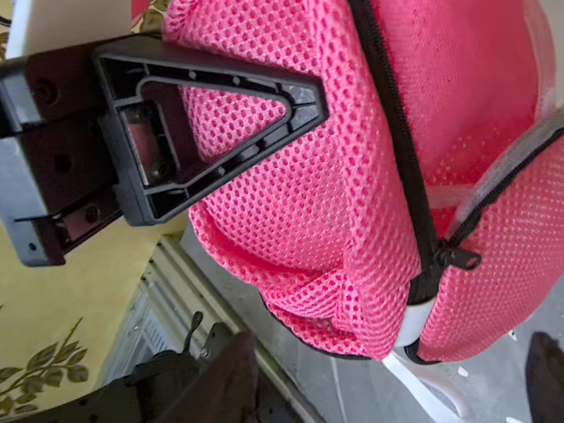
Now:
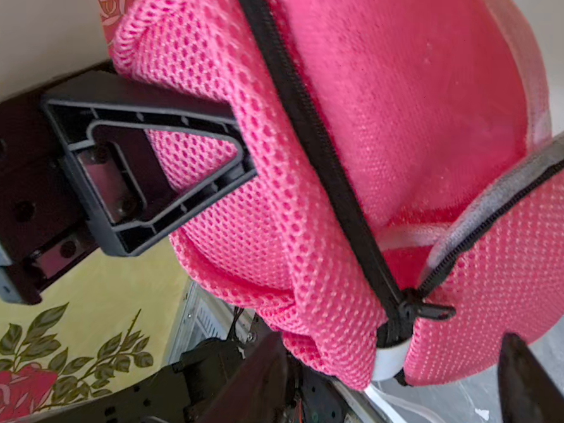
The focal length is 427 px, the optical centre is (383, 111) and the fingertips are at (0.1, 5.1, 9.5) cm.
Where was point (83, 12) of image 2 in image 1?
out of view
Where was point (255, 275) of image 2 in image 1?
[273, 253]
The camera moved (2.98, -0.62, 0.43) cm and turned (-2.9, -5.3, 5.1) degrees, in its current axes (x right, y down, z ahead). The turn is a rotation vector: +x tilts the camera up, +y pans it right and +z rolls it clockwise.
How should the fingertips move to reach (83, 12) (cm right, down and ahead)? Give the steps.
In image 1: out of view, so can't triangulate
Depth by eye ~ 16.7 cm
Right of the camera ~ -11.8 cm
Down from the camera ~ -3.6 cm
Offset = (right, down, depth) - fingertips = (-11.8, -3.6, 16.7) - (0.1, 5.1, 9.5) = (-11.9, -8.7, 7.2) cm
Between the fingers? no
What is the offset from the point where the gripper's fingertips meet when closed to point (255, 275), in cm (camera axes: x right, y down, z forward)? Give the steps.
In image 1: (273, 253)
Lens distortion: small
Without the rotation = (273, 253) rotated by (2.9, 5.3, -5.1) degrees = (327, 234)
Disparity in x = 327 - 255 = 72 px
Pixels from centre = 327 - 383 = -56 px
Depth = (focal length * move right - pixels from centre * move ahead) / disparity = (427 * 2.98 - (-56) * 0.43) / 72 = (1272.46 - (-24.08)) / 72 = 1296.54 / 72 = 18.0 cm
Right of the camera ~ -5.4 cm
Down from the camera ~ 6.4 cm
Offset = (right, down, depth) - fingertips = (-5.4, 6.4, 18.0) - (0.1, 5.1, 9.5) = (-5.5, 1.3, 8.5) cm
Between the fingers? no
